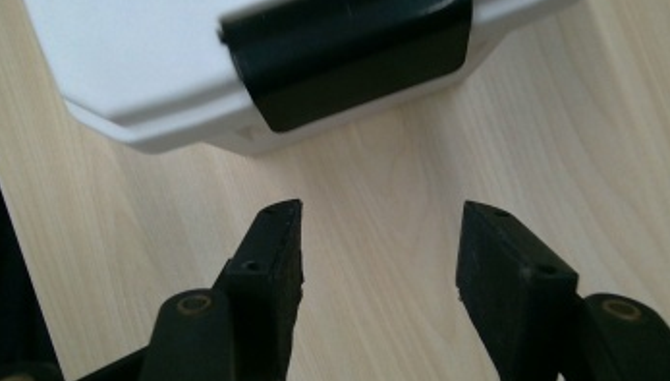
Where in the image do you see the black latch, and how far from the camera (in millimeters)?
(356, 43), 116 millimeters

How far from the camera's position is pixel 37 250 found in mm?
267

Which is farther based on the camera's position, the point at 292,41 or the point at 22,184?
the point at 22,184

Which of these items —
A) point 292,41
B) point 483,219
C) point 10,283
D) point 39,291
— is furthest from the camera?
point 10,283

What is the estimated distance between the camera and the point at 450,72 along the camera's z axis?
0.457 feet

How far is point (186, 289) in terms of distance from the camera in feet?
0.864

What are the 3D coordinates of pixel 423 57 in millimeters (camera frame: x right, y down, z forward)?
(27, -40, 127)

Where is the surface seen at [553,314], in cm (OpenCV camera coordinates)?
(3.7, 2.1, 7.0)

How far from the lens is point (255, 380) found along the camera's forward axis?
3.00 inches

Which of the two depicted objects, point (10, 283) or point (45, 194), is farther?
point (10, 283)

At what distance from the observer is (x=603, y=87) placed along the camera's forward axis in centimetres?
25.2

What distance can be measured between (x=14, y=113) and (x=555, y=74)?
34.3 cm

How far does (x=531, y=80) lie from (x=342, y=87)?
0.177m

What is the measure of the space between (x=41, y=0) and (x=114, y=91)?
1.34 inches

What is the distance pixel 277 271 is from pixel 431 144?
19.8cm

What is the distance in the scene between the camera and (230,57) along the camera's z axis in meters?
0.117

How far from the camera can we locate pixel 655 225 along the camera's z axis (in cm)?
24.7

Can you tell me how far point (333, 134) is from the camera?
0.260 m
